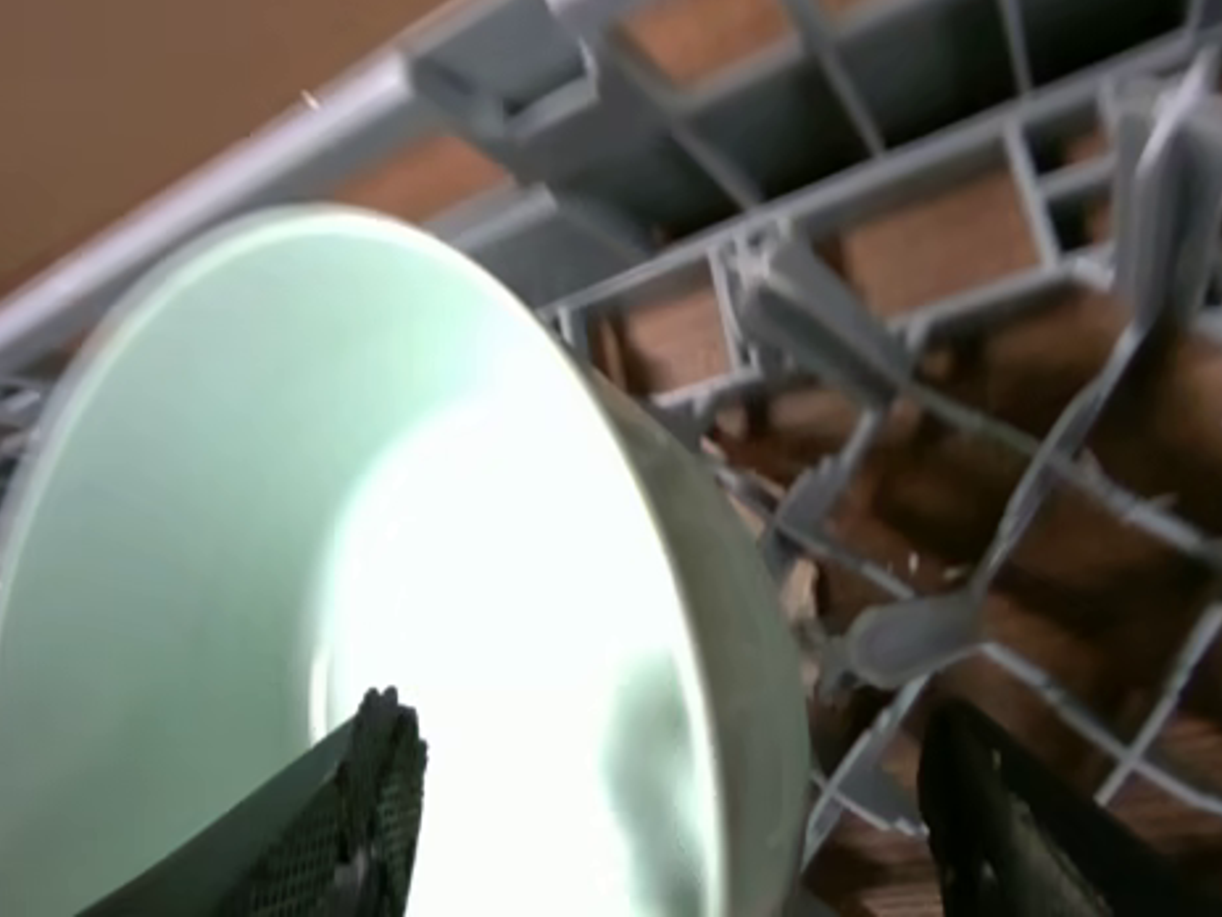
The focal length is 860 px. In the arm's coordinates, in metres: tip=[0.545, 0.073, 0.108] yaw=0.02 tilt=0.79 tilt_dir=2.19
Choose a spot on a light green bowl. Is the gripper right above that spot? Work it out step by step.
Light green bowl: at (330, 575)
Where the gripper would land: (906, 675)
Error right in the picture ≈ -0.078 m
Error up in the picture ≈ 0.020 m
Picture right, in the arm's axes = (cos(yaw), sin(yaw)) = (cos(0.02), sin(0.02)) = (1.000, 0.020)
Picture up, in the arm's axes = (-sin(yaw), cos(yaw)) = (-0.020, 1.000)
Move = error right · picture right + error up · picture up = -0.078 · (1.000, 0.020) + 0.020 · (-0.020, 1.000) = (-0.078, 0.018) m
New position = tip + move = (0.545, 0.073) + (-0.078, 0.018) = (0.467, 0.091) m
Distance to move = √((-0.078)² + 0.018²) = 0.080 m
Lined up (within 0.02 m)? 0.080 ≥ 0.02, so no
